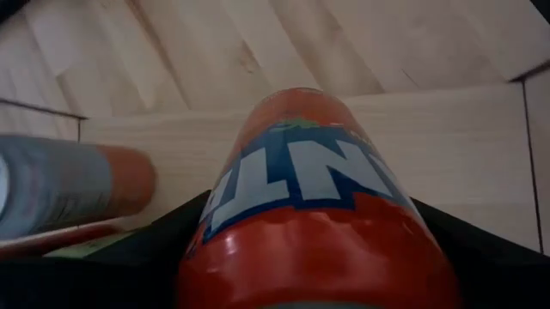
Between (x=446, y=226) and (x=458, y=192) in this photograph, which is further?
(x=458, y=192)

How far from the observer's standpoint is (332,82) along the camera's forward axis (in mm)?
280

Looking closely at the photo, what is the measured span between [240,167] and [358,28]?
259 millimetres

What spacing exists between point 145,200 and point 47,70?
254mm

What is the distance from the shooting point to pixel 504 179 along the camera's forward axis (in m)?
0.20

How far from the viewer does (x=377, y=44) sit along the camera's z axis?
273 mm

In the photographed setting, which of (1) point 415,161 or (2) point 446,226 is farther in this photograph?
(1) point 415,161

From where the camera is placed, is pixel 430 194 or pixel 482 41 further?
pixel 482 41

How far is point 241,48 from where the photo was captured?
303mm

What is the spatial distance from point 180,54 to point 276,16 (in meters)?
0.12

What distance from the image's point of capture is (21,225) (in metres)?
0.16

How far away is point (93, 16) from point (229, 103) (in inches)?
8.78

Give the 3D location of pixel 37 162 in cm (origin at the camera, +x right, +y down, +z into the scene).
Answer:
(-13.9, 0.3, 16.0)

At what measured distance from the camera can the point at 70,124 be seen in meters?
0.34

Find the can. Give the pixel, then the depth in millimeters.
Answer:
(318, 214), 53 millimeters

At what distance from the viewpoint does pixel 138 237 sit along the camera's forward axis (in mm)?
67

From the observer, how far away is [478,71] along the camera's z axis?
0.25 metres

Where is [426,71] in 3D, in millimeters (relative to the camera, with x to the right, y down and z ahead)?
(142, -81, 262)
